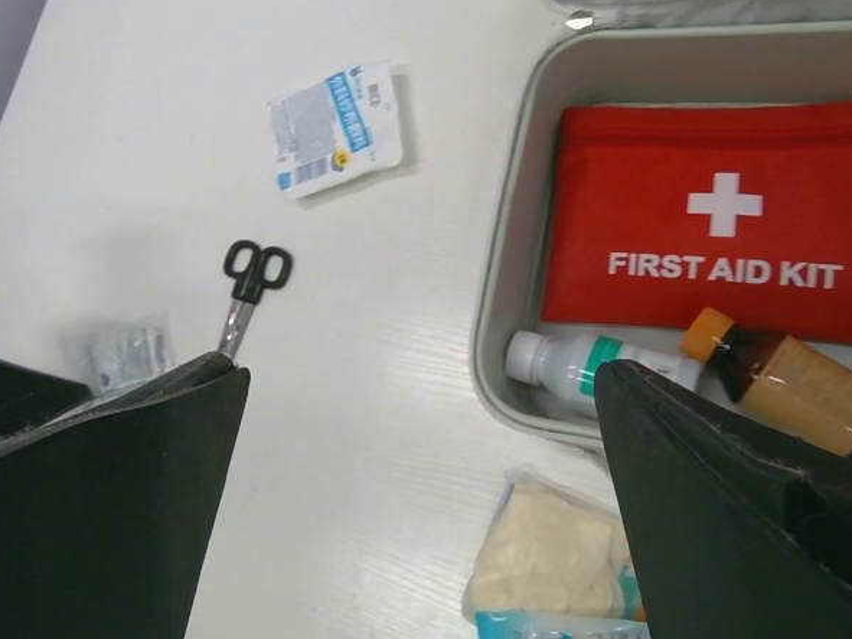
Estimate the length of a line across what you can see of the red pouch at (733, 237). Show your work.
Actual size ~ 11.9 cm
Endpoints: (733, 108), (733, 316)
Apparent size = 316 - 108 = 208 px
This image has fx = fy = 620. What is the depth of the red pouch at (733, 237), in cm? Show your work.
Depth = focal length * actual size / apparent size = 620 * 11.9 / 208 = 35.5 cm
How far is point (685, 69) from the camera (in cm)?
34.8
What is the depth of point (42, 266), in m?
0.58
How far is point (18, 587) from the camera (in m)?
0.07
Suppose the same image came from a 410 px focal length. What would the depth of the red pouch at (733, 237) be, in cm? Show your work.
Depth = focal length * actual size / apparent size = 410 * 11.9 / 208 = 23.5 cm
